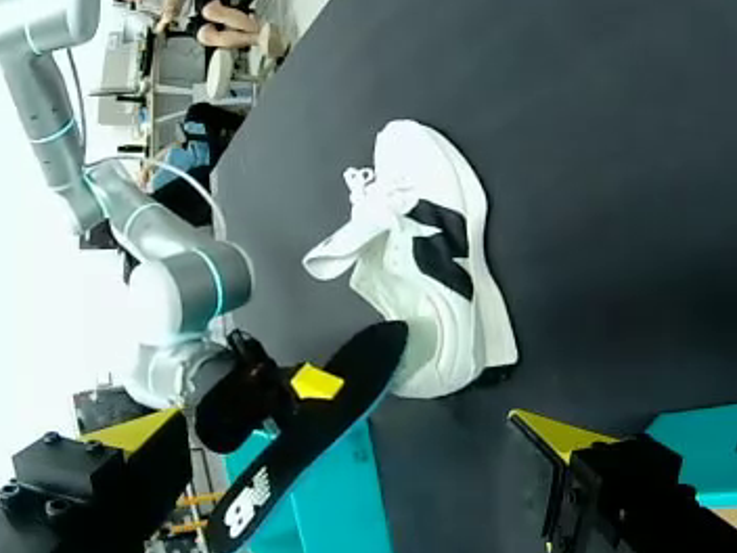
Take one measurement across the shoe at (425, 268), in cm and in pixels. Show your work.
Real span ≈ 24.2 cm
Opposite edges: (353, 170), (495, 365)
Span in pixels = √((495 - 353)² + (365 - 170)²) = 241 px
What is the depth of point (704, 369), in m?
0.238
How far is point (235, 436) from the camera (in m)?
0.403
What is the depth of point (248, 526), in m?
0.255
